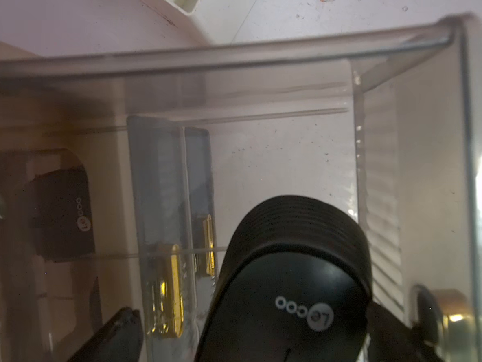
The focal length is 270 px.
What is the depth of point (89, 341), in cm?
7.6
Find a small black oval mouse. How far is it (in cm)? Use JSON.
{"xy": [280, 343], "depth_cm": 9.8}
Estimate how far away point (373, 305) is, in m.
0.092
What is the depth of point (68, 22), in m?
0.297
